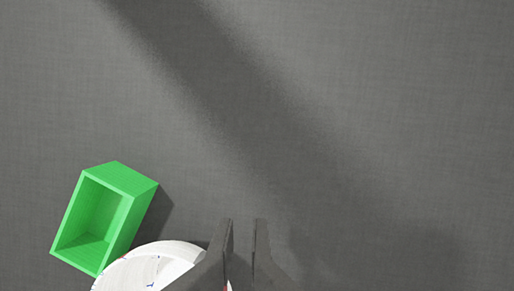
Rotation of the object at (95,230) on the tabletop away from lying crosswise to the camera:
63°
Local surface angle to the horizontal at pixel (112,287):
73°
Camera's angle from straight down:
9°
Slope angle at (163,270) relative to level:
0°
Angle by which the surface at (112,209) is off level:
0°
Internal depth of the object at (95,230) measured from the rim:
3.4 cm
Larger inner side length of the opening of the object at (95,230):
6.7 cm
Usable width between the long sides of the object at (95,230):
3.7 cm
